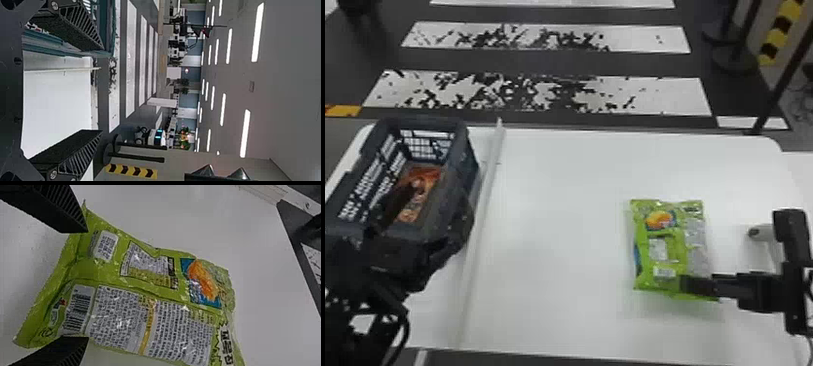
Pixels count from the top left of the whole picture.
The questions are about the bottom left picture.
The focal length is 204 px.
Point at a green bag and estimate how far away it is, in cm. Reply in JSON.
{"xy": [146, 303], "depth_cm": 20.2}
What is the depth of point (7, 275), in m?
0.214
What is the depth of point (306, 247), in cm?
239.4
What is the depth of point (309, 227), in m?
2.736
